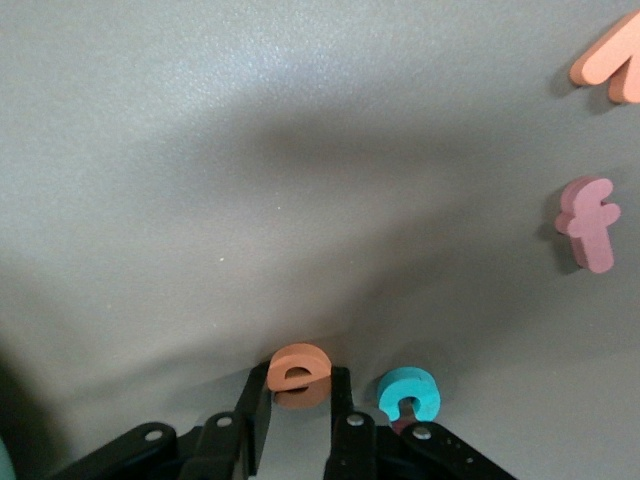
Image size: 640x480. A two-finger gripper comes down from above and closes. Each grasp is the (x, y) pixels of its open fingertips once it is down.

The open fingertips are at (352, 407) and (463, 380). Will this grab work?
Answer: Yes

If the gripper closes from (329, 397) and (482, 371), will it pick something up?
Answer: Yes

